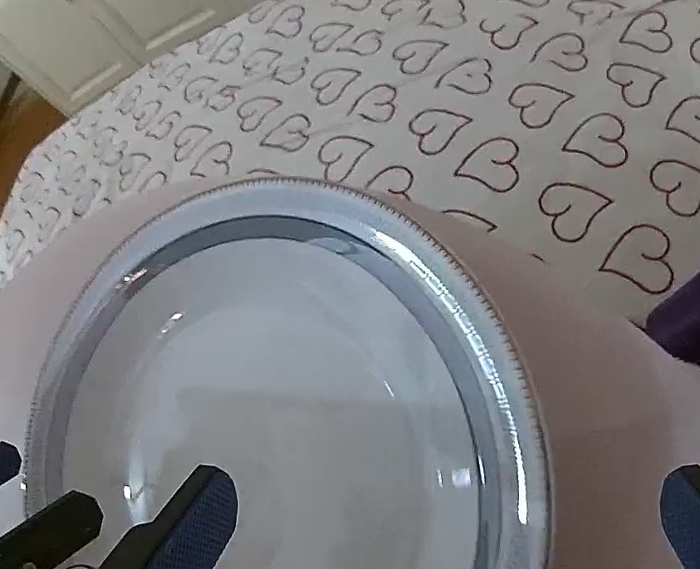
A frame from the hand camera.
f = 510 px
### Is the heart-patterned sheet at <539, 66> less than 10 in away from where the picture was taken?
No.

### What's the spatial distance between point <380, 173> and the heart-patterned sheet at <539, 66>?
Estimated: 11.5 in.

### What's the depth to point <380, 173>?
Roughly 28.7 in from the viewpoint.

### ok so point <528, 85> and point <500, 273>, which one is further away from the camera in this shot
Point <528, 85> sits farther back.

